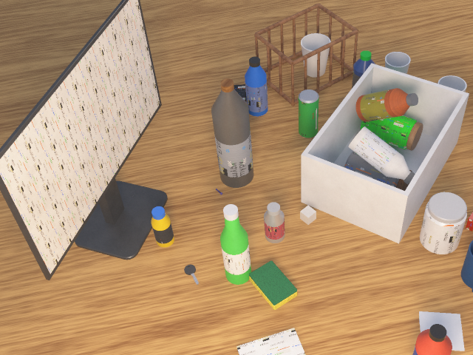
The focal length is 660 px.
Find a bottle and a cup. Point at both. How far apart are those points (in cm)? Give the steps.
Bottle: at (233, 136), depth ≈ 154.9 cm
Cup: at (311, 45), depth ≈ 195.1 cm
Offset in the image plane ≈ 37.5 cm
Depth offset = 195.1 - 154.9 = 40.2 cm
Total distance = sqrt(offset in the image plane^2 + depth offset^2) = sqrt(37.5^2 + 40.2^2) = 55.0 cm
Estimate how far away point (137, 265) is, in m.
1.544
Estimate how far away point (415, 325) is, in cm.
138.8
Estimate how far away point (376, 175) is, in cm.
157.3
